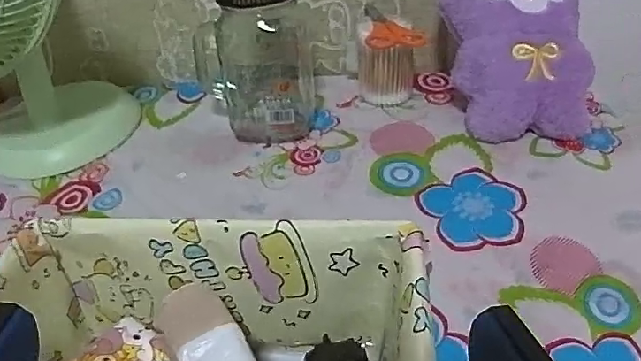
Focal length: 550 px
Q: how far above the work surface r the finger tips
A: 15.2 centimeters
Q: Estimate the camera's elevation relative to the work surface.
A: 25.2 centimeters
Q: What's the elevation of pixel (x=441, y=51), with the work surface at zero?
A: 2.0 centimeters
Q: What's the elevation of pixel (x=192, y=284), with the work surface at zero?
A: 6.7 centimeters
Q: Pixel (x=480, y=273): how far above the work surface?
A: 0.0 centimeters
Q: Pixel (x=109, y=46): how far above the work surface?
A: 5.1 centimeters
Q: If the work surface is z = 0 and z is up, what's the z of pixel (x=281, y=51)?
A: 8.4 centimeters
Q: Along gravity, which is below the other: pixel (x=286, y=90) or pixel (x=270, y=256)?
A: pixel (x=286, y=90)
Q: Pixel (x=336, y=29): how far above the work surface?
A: 4.8 centimeters
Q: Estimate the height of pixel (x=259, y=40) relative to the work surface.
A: 9.6 centimeters
